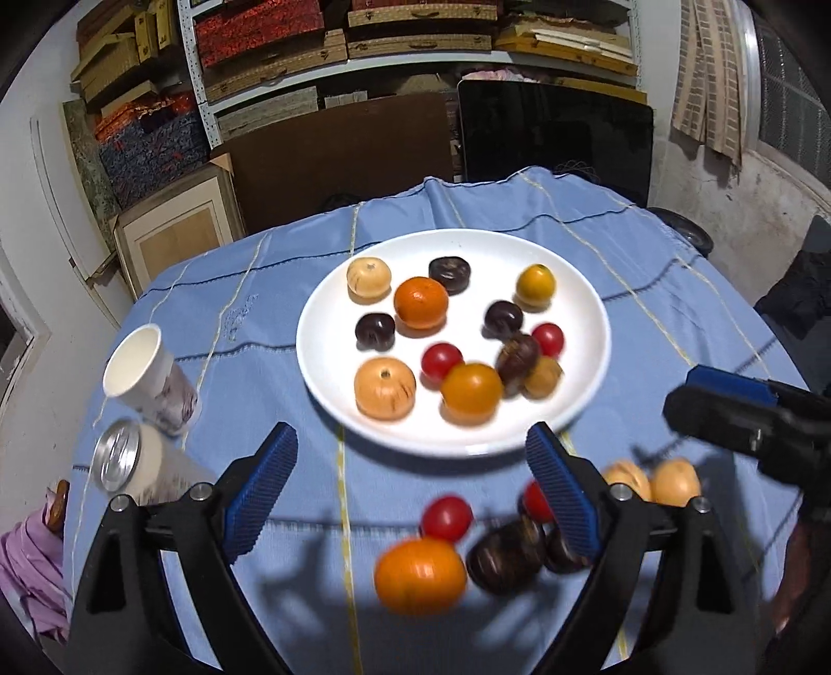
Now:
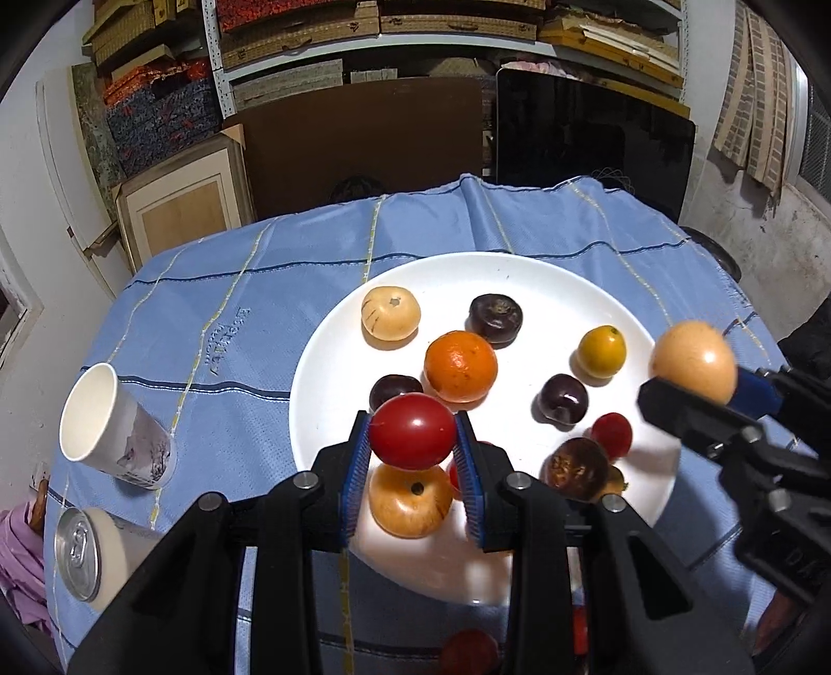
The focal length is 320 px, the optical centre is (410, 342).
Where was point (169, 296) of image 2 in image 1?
[184, 296]
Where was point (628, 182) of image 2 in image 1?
[592, 172]
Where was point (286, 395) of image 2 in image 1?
[292, 346]
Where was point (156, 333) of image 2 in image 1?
[177, 324]
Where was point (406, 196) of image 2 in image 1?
[380, 200]
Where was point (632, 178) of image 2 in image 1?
[596, 168]
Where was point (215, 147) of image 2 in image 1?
[205, 176]
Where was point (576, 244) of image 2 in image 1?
[523, 220]
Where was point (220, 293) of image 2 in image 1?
[231, 288]
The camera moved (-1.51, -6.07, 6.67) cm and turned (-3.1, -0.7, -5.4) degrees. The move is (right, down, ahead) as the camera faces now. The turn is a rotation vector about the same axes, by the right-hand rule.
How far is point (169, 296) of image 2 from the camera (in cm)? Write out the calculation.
In image 1: (184, 296)
Lens distortion: too large to triangulate
Depth ~ 31.8 cm
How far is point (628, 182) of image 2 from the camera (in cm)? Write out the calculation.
In image 1: (592, 172)
Lens distortion: too large to triangulate
Depth ~ 93.2 cm
